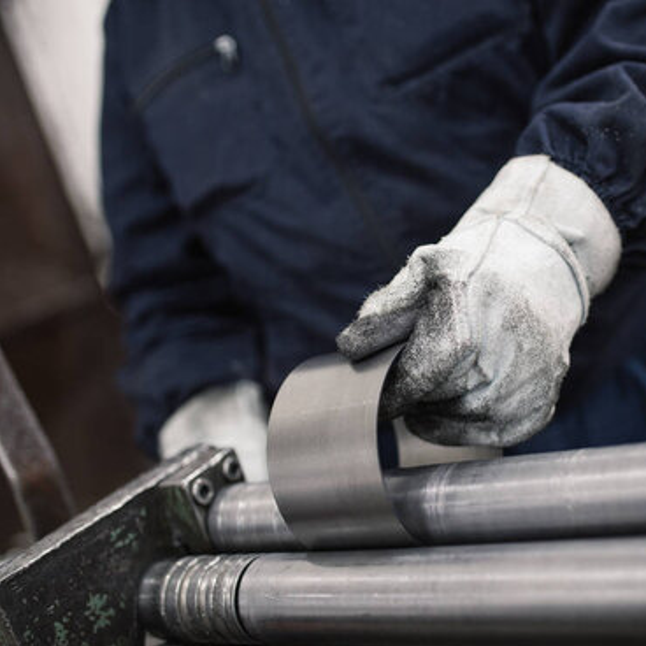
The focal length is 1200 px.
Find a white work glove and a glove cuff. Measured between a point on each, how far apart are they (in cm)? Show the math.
White work glove: at (492, 308), depth ≈ 88.4 cm
Glove cuff: at (555, 213), depth ≈ 95.1 cm
Gap across the image ≈ 9.5 cm
Depth gap = 95.1 − 88.4 = 6.7 cm
Total distance = √(gap across the image² + depth gap²) = √(9.5² + 6.7²) = 11.6 cm
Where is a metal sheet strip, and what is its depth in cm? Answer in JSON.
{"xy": [336, 453], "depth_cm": 80.5}
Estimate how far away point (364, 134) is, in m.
1.127
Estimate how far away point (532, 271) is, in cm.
90.4
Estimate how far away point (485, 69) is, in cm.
110.5
